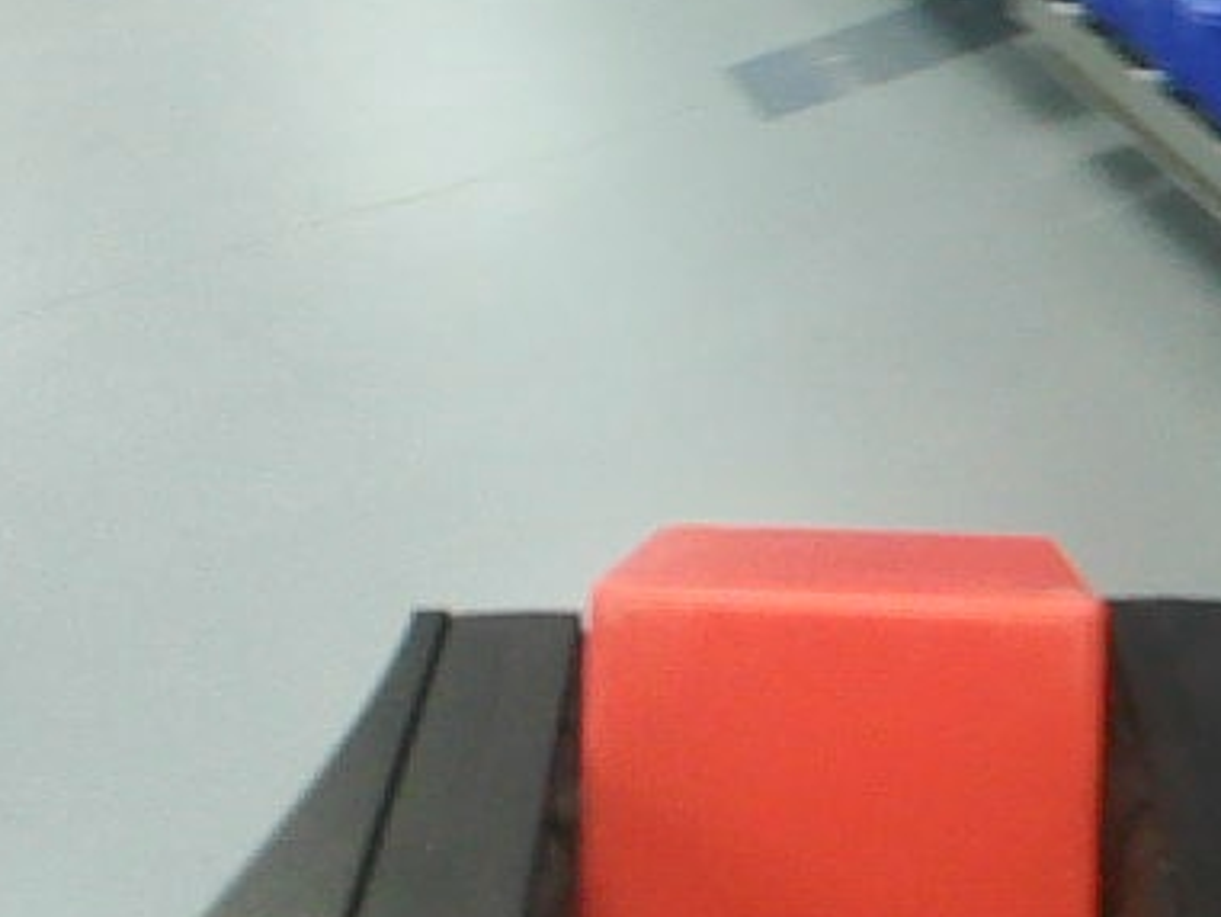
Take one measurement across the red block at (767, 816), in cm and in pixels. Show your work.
True size: about 3.4 cm
Opposite edges: (582, 814), (1098, 821)
Size in pixels = sqrt((1098 - 582)^2 + (821 - 814)^2) = 516 px
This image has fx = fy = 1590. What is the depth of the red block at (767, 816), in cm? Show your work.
Distance from the camera = focal length * true size / size in pixels = 1590 * 3.4 / 516 = 10.5 cm
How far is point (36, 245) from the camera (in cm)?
182.2
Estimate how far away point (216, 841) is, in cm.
123.4
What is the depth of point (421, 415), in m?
1.526
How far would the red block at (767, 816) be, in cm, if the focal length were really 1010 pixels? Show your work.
Distance from the camera = focal length * true size / size in pixels = 1010 * 3.4 / 516 = 6.7 cm
